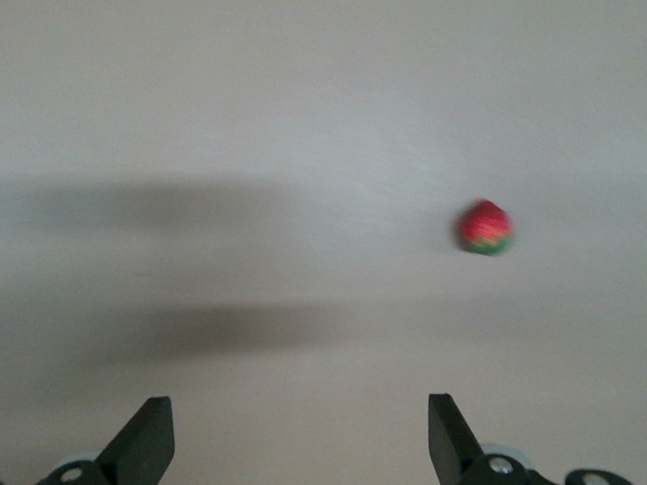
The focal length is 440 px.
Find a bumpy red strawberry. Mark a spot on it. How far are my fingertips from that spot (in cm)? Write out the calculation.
Where the fingertips would meet: pixel (301, 401), depth ≈ 16.4 cm
Bumpy red strawberry: pixel (485, 229), depth ≈ 28.5 cm
Ahead = object depth - fingertip depth = 28.5 - 16.4 = 12.1 cm
Right of the fingertips ≈ 11.3 cm
Down from the fingertips ≈ -6.9 cm
Distance = sqrt(ahead^2 + right^2 + down^2) = sqrt(12.1^2 + 11.3^2 + (-6.9)^2) = 17.9 cm
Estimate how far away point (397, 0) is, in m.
0.28
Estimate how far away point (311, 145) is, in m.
0.28
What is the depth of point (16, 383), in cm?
27.7
